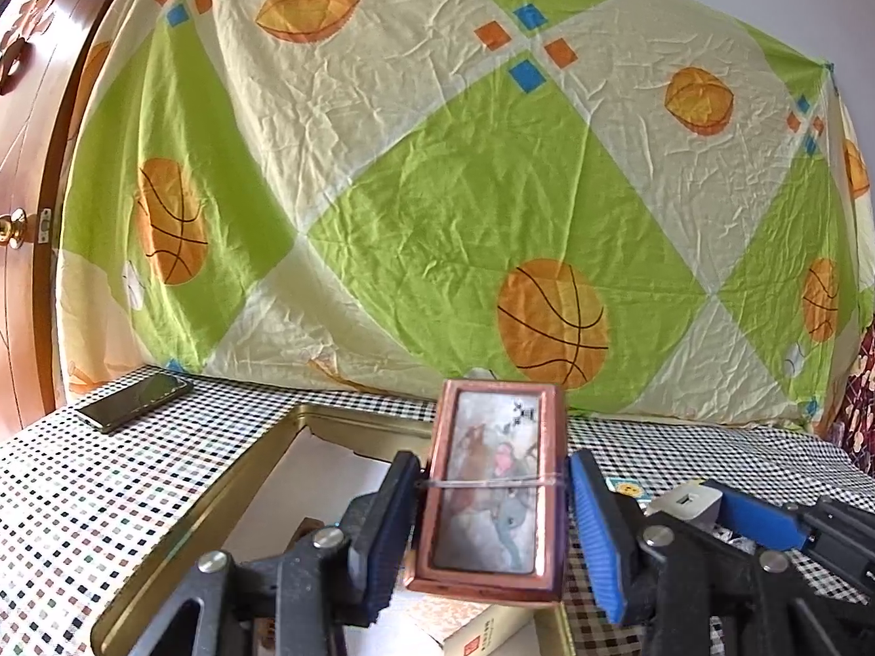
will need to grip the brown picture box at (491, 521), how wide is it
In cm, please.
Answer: Approx. 3.9 centimetres.
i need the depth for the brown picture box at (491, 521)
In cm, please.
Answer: Approx. 10.1 centimetres.
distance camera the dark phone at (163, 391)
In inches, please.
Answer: Approx. 14.0 inches.
